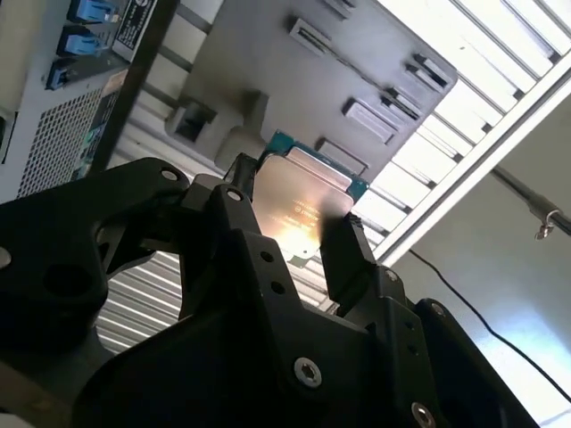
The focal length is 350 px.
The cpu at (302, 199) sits 139 mm from the camera.
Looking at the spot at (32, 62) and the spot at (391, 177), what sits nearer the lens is the spot at (32, 62).
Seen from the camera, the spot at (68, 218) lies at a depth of 74 mm.
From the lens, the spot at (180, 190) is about 105 mm away.
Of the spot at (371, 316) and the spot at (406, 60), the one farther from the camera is the spot at (406, 60).
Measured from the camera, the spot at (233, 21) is 311 mm away.
